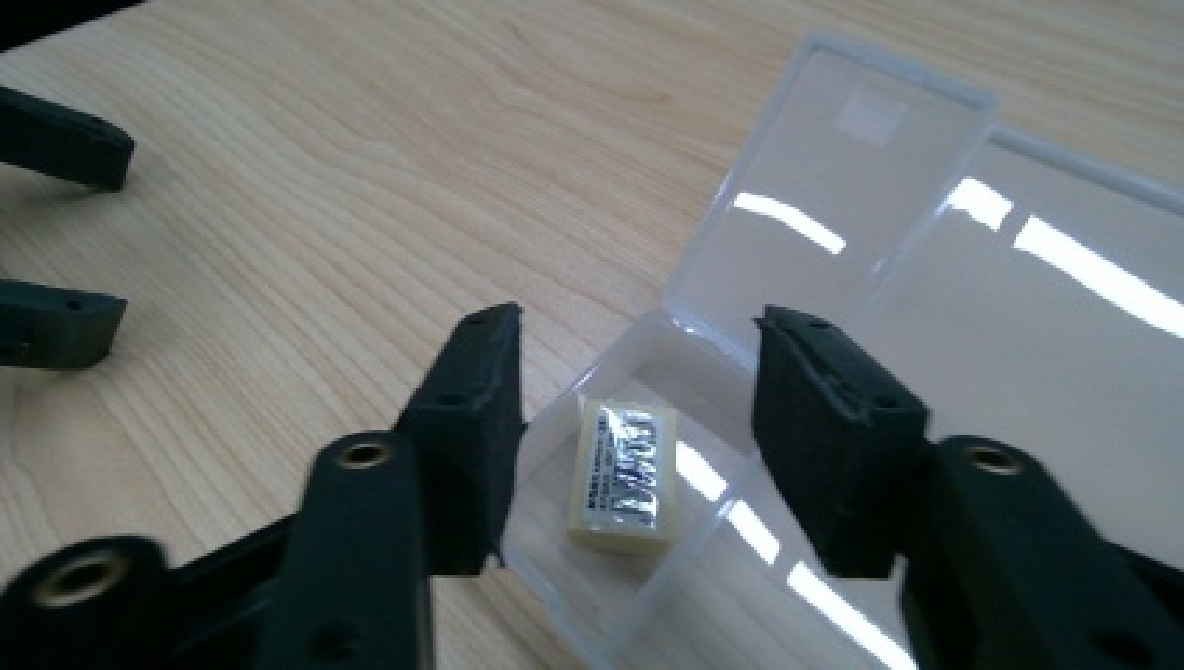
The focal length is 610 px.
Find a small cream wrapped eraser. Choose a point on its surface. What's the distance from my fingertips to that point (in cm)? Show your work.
Where the fingertips would meet: pixel (639, 370), depth ≈ 11.2 cm
Small cream wrapped eraser: pixel (624, 475), depth ≈ 14.1 cm
Forward = object depth - fingertip depth = 14.1 - 11.2 = 2.9 cm
Right of the fingertips ≈ -0.1 cm
Down from the fingertips ≈ 2.6 cm
Straight-line distance = √(forward² + right² + down²) = √(2.9² + (-0.1)² + 2.6²) = 3.9 cm
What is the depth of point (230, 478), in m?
0.151
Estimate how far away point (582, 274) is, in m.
0.189
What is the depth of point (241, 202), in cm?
21.4
